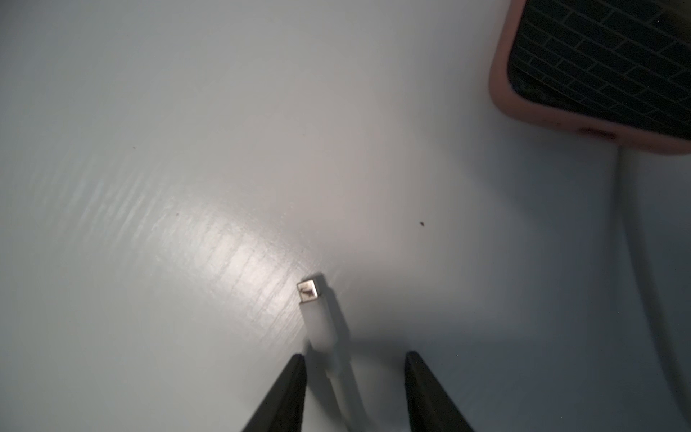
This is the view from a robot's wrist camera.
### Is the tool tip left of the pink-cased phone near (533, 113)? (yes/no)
Yes.

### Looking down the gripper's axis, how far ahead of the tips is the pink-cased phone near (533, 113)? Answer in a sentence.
To be level with the pink-cased phone near (533, 113), the gripper must still advance 1.1in.

